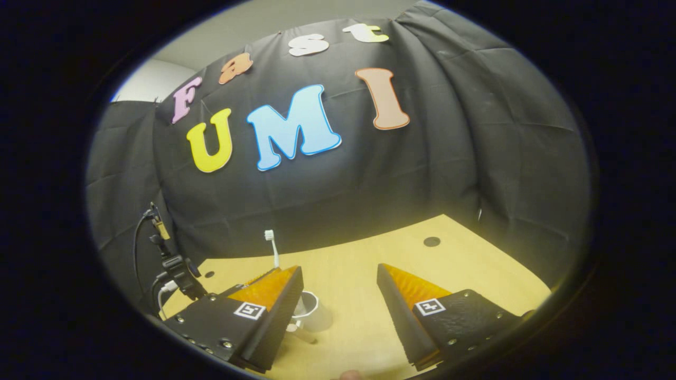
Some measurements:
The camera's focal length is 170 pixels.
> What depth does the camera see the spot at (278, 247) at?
67.9 centimetres or so.
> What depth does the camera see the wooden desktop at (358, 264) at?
44.2 centimetres or so.
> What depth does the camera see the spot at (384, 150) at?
59.3 centimetres or so.
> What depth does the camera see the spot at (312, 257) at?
53.7 centimetres or so.
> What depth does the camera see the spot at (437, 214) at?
62.4 centimetres or so.
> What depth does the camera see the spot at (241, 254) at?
69.7 centimetres or so.
